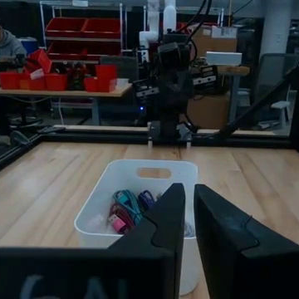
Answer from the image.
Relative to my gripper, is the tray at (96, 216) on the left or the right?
Left.

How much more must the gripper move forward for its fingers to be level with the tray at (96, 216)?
Roughly 21.1 cm.

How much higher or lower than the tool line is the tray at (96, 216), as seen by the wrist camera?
Down: 14.9 cm.

